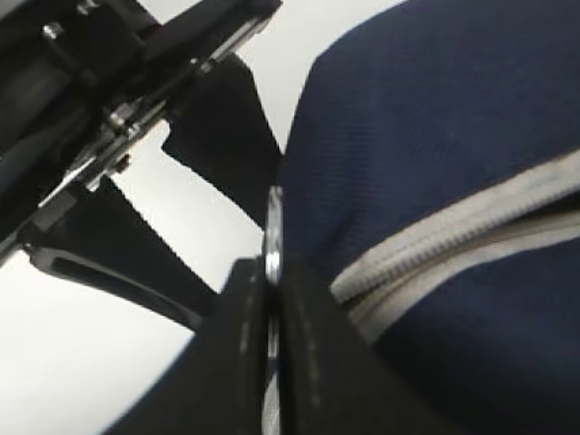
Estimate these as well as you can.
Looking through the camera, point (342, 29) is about 19.6 in away.
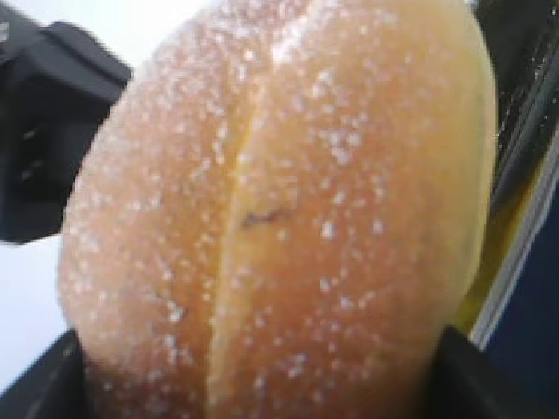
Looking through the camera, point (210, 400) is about 3.7 in away.
